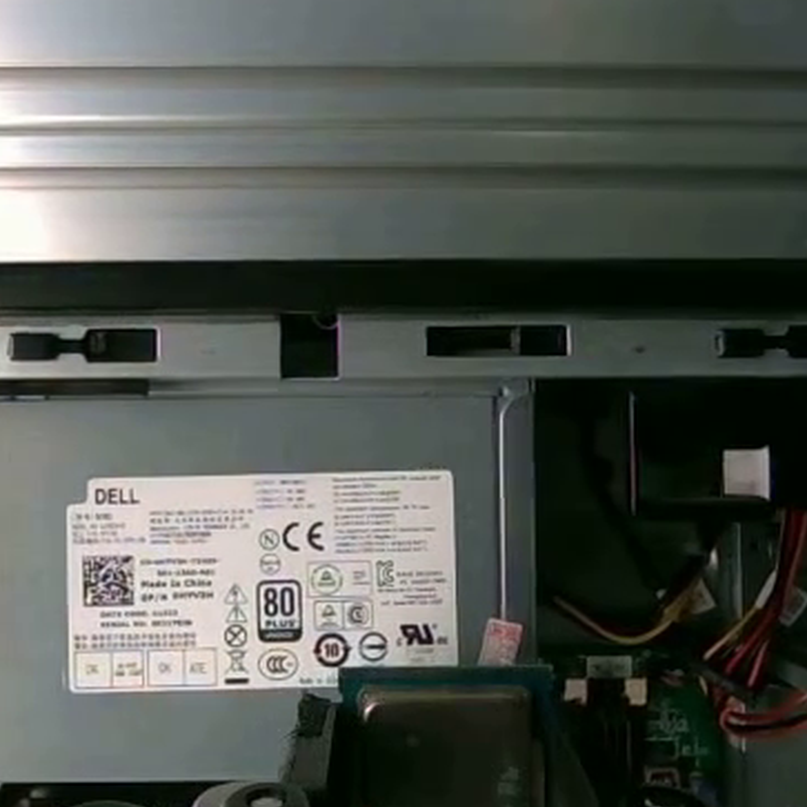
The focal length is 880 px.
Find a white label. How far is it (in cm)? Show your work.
Position in the image: (274, 579)
Edges: (70, 584), (455, 578)
Span in the image = √((455 − 70)² + (584 − 578)²) = 385 px
Real span ≈ 7.6 cm
Depth = focal length × real span / span in the image = 880 × 7.6 / 385 = 17.4 cm
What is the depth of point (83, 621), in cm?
17.4
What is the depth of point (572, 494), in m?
0.33
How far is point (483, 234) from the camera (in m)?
0.34
